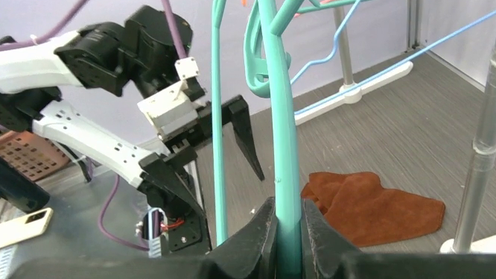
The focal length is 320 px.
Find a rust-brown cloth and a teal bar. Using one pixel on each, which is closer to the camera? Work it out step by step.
Rust-brown cloth: pixel (379, 215), depth ≈ 58.8 cm
Teal bar: pixel (284, 133), depth ≈ 12.1 cm
Compare the depths: 12.1 < 58.8
Answer: teal bar
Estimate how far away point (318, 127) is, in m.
0.81
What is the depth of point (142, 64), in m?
0.39
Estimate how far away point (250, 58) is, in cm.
16.7
